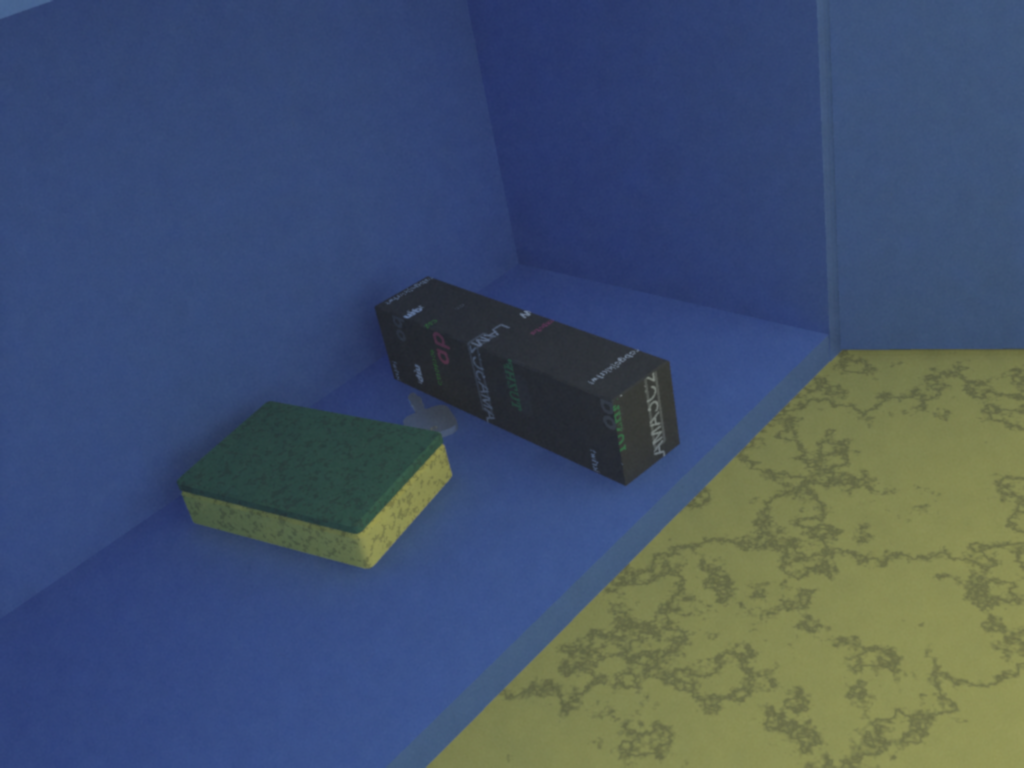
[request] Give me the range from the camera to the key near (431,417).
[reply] 599 mm
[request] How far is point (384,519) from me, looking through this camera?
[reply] 511 mm
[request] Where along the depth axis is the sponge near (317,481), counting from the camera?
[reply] 527 mm
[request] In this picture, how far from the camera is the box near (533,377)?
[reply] 538 mm
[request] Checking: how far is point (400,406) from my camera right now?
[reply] 621 mm
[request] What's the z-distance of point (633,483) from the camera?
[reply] 528 mm
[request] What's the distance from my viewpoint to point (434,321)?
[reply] 593 mm
